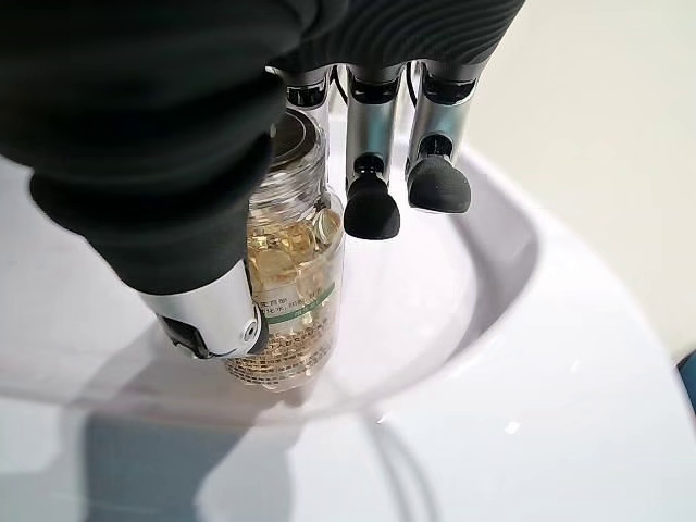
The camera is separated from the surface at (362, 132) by 0.117 m.
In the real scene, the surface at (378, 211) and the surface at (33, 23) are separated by 0.094 m, point to point.
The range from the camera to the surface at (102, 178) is 0.047 m.
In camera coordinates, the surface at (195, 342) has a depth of 0.081 m.
